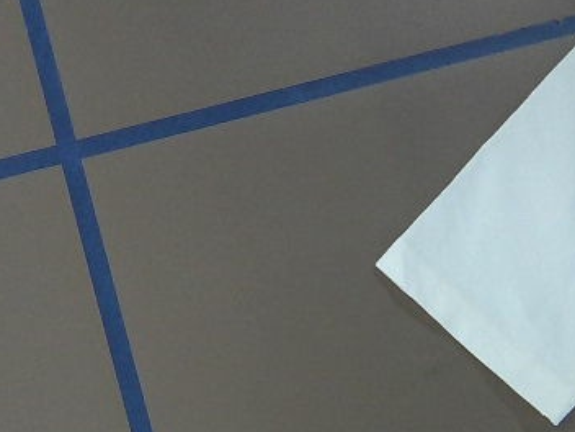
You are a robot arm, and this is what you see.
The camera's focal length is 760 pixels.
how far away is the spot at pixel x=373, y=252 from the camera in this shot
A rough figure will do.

386 mm

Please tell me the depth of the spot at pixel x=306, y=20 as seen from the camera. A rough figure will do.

404 mm

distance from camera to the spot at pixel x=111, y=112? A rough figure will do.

385 mm

